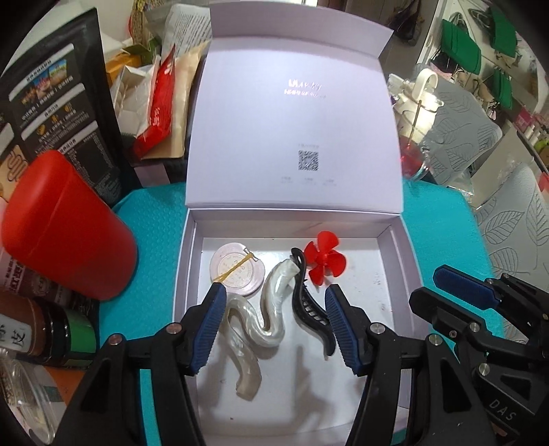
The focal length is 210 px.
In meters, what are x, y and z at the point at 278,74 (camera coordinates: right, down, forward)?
(0.005, -0.167, 0.178)

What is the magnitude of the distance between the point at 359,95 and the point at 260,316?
25.9 centimetres

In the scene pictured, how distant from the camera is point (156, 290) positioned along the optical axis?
19.4 cm

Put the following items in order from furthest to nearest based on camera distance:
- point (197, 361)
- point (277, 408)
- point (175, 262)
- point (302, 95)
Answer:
point (175, 262), point (302, 95), point (277, 408), point (197, 361)

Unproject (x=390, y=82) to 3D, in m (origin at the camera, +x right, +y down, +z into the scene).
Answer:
(0.279, -0.355, 0.346)

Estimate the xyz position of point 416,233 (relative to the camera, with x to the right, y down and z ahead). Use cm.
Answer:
(20.7, 0.2, 25.4)

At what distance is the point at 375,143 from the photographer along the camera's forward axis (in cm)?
19.1

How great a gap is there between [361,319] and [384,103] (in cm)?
24.0

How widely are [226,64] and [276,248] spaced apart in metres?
0.216

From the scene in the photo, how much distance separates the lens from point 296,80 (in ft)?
0.590

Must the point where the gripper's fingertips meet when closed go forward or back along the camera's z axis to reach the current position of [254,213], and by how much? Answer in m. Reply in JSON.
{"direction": "forward", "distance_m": 0.060}

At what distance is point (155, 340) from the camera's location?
0.066 m

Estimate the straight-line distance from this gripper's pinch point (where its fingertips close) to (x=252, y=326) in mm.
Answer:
49

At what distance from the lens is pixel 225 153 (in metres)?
0.178

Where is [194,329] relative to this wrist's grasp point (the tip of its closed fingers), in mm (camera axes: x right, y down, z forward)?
(-33, 6, -54)

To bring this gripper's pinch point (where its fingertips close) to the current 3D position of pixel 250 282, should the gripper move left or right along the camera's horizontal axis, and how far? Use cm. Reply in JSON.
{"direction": "left", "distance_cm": 2.1}

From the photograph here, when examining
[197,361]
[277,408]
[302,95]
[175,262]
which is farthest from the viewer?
[175,262]

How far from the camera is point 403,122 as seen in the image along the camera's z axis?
0.279 m

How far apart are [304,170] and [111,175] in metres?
0.224

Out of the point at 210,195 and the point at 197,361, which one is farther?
the point at 210,195

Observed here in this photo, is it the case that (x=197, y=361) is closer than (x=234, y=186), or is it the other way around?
(x=197, y=361)

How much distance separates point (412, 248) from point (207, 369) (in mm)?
235

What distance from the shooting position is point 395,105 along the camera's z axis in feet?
0.921

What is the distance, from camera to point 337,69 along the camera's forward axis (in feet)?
0.602

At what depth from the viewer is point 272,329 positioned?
15.6 centimetres

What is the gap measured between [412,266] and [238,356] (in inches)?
7.25

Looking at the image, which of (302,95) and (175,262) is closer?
(302,95)
